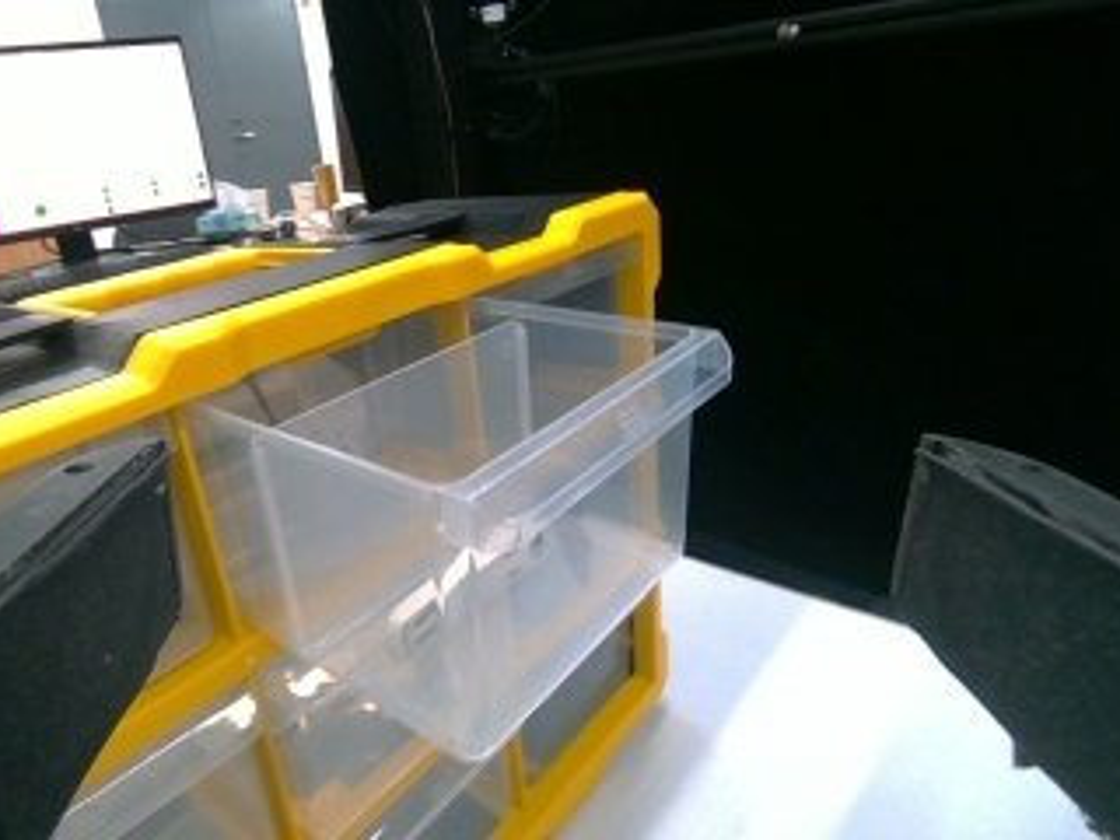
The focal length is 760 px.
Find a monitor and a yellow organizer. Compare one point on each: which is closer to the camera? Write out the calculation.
Monitor: at (33, 138), depth ≈ 145.9 cm
Yellow organizer: at (278, 743), depth ≈ 25.7 cm
Comparison: 25.7 < 145.9
Answer: yellow organizer
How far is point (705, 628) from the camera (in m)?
0.538
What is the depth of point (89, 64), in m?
1.475
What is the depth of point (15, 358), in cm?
22.8
